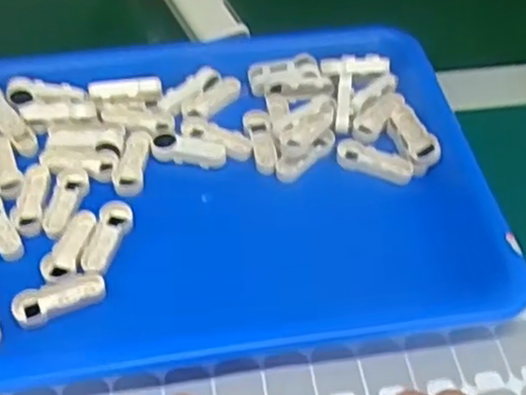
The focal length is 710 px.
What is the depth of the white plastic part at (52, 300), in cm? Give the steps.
Opposite edges: (12, 314), (105, 282)
Physical size ≈ 5.6 cm
Size in pixels = √((105 - 12)² + (314 - 282)²) = 98 px
Distance from the camera = focal length · physical size / size in pixels = 710 · 5.6 / 98 = 40.6 cm
